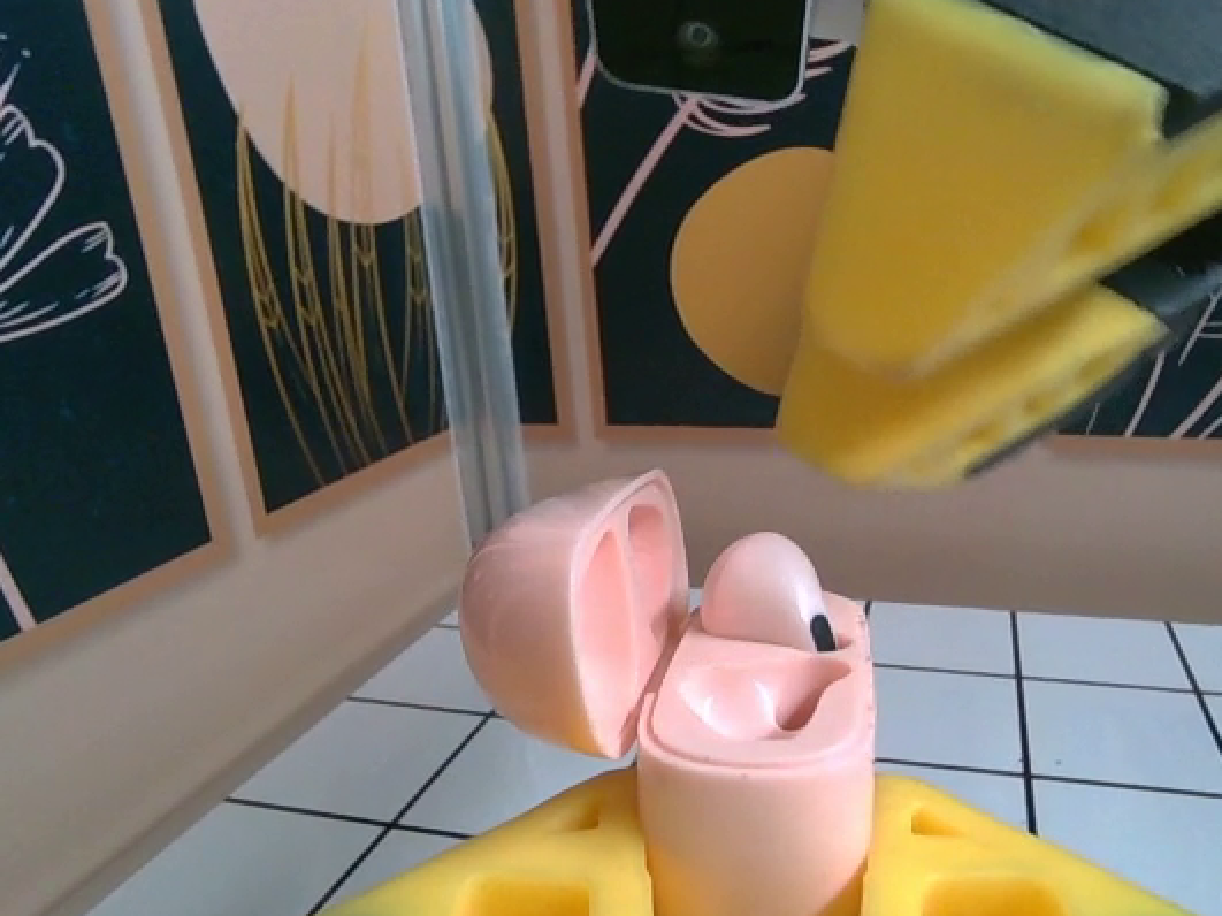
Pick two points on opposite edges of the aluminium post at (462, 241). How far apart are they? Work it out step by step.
True size ~ 5.4 cm
Opposite edges: (424, 246), (495, 237)
Apparent size = sqrt((495 - 424)**2 + (246 - 237)**2) = 72 px
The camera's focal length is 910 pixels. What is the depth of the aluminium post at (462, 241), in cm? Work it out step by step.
Distance = focal length * true size / apparent size = 910 * 5.4 / 72 = 68.2 cm
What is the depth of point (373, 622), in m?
0.650
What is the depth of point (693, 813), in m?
0.069
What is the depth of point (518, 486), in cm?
77.1
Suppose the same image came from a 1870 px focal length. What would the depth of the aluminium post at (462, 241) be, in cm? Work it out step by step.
Distance = focal length * true size / apparent size = 1870 * 5.4 / 72 = 140.2 cm
